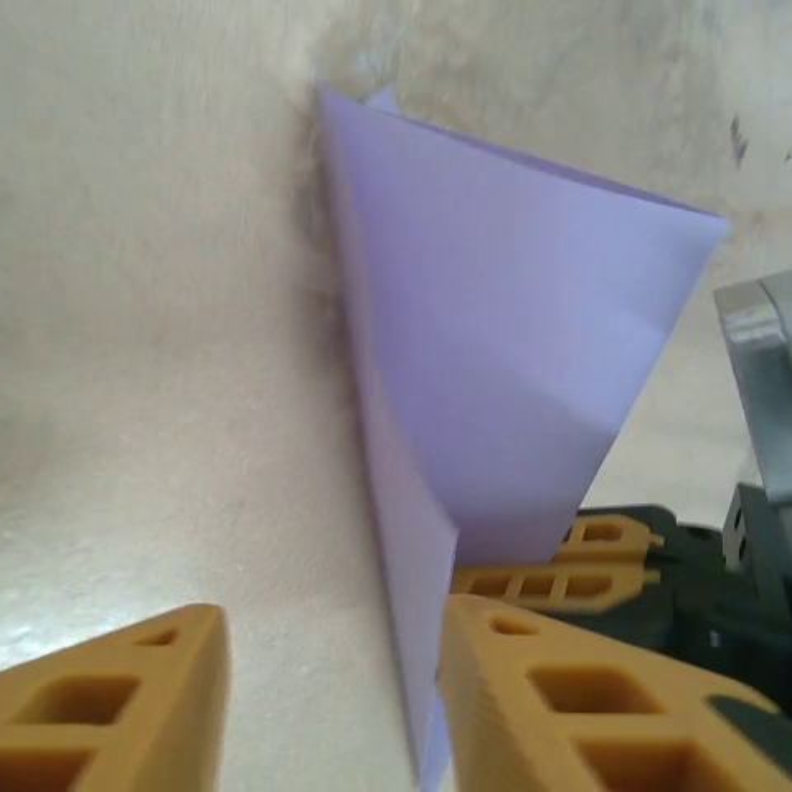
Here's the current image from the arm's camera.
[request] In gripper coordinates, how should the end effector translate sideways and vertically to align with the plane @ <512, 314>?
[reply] 1.5 inches right, 1.1 inches up.
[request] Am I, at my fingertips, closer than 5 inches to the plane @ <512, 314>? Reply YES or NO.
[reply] YES.
